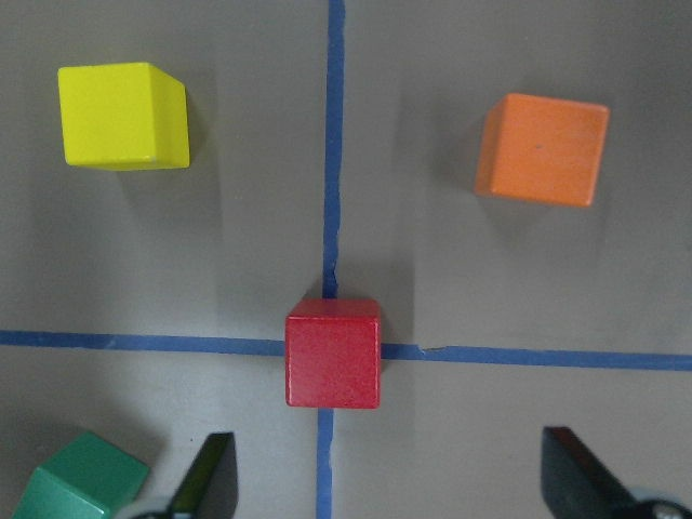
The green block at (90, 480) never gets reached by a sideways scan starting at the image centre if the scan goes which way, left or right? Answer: right
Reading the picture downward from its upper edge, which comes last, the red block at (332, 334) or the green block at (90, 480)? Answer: the green block
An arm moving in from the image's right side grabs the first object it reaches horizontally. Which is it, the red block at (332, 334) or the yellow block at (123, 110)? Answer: the red block
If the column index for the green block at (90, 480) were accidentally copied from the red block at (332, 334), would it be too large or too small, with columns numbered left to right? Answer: too large
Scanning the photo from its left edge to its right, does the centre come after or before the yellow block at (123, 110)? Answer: after
